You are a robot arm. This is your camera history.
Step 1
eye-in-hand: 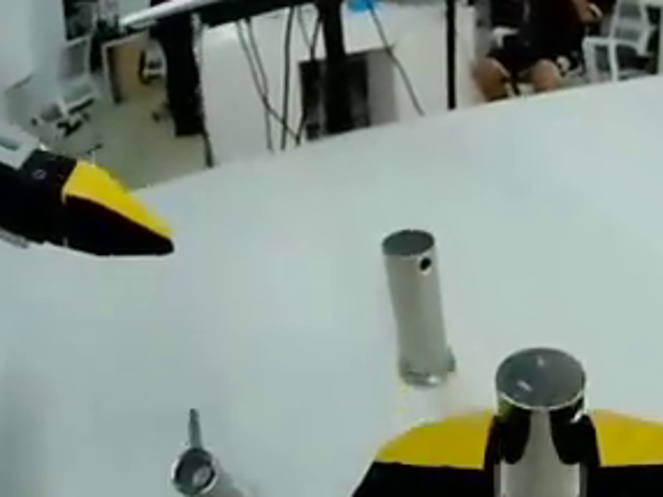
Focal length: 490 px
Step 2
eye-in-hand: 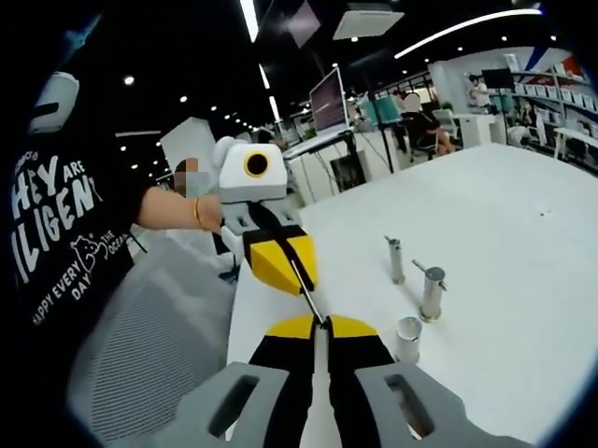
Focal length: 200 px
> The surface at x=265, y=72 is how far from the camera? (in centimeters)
304.7
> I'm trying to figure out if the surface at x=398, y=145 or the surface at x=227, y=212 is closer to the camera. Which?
surface at x=227, y=212
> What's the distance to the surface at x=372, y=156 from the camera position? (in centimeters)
200.6
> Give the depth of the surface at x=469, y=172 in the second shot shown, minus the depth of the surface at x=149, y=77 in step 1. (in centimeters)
-377.4
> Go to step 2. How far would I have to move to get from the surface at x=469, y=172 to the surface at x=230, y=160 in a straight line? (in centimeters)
60.1
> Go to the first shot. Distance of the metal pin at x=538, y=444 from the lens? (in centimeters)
9.7
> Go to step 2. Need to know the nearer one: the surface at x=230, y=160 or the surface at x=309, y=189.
surface at x=230, y=160
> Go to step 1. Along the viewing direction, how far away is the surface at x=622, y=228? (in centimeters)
26.1
